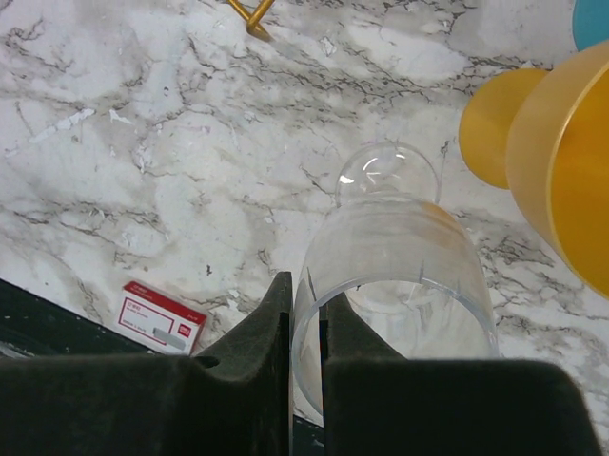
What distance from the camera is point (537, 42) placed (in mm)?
236

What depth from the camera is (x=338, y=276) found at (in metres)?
0.127

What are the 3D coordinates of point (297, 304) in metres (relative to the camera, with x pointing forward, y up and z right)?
(0.119, -0.022, -0.002)

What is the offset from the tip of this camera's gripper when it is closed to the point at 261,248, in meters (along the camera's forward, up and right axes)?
(0.160, 0.005, -0.035)

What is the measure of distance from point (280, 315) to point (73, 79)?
28.3 cm

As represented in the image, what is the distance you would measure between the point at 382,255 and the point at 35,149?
1.003 feet

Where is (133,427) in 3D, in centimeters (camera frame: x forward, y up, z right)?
(3.2, -1.5, -1.3)

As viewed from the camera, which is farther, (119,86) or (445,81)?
(119,86)

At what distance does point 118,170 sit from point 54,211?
0.069 meters

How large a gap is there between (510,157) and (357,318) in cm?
9.1

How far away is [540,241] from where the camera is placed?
268mm

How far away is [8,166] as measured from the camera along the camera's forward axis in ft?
1.089

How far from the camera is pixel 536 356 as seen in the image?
291mm

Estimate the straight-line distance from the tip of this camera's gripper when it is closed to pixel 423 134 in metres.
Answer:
0.159

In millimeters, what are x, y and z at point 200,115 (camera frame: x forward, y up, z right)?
(290, 78, -72)

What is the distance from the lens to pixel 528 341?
289 mm

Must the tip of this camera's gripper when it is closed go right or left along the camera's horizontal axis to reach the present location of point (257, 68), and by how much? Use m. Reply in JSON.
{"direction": "left", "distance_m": 0.034}

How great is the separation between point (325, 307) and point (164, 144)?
0.232 meters

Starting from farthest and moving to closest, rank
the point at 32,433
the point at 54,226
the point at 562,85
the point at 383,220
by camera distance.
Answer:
the point at 54,226
the point at 383,220
the point at 562,85
the point at 32,433

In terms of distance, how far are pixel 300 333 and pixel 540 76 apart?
228mm

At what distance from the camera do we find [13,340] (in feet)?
1.260

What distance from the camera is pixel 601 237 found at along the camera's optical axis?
138mm

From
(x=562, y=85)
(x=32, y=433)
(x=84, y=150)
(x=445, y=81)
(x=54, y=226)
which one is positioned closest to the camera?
(x=32, y=433)

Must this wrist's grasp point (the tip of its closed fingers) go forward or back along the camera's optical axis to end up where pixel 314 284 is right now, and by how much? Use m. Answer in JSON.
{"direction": "back", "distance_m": 0.021}

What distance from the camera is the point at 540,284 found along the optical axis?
27.6 centimetres

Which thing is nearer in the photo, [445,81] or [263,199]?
[445,81]

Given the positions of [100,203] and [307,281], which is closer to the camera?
[307,281]
